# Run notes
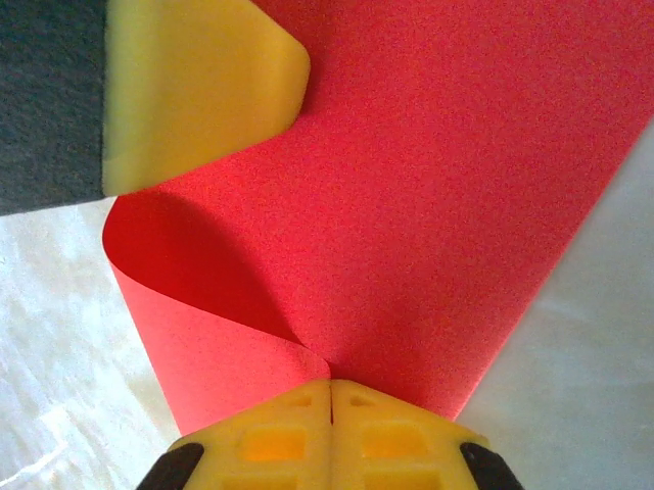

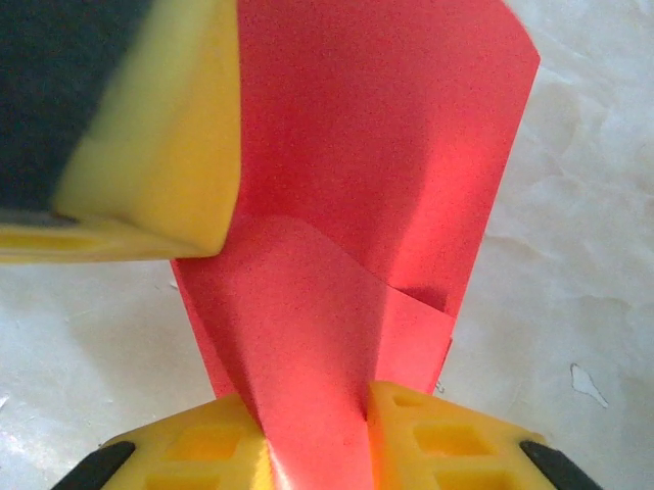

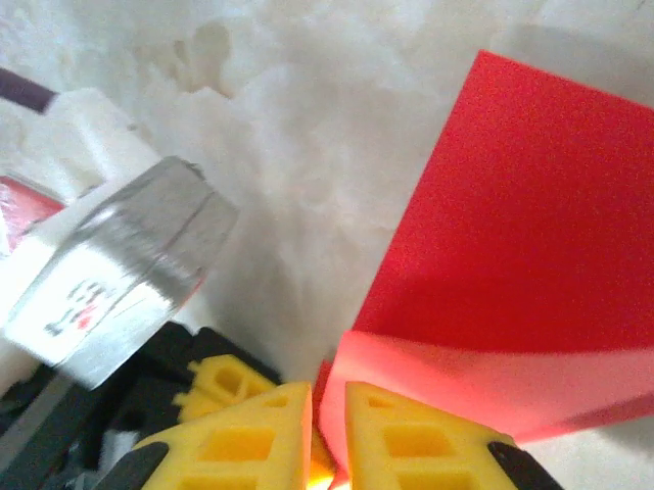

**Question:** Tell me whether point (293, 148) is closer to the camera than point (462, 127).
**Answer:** No

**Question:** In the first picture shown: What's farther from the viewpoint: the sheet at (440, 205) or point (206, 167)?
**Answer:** Point (206, 167) is more distant.

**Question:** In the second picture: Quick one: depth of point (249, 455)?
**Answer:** It's 6.0 centimetres away.

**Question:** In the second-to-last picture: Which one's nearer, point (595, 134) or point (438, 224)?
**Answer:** Point (438, 224) is nearer the lens.

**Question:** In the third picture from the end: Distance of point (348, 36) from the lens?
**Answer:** 7.4 centimetres, roughly.

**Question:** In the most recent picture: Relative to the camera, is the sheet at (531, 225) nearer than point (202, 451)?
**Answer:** No

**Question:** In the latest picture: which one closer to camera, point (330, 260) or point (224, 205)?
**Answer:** I'd say point (224, 205).

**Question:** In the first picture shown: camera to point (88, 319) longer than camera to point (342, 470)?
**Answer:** Yes

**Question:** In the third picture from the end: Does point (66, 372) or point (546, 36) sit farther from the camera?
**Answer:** My answer is point (66, 372).

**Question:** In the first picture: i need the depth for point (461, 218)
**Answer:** It's roughly 7.1 centimetres from the lens.

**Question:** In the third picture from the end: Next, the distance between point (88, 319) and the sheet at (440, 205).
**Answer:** I'd say 13.8 centimetres.

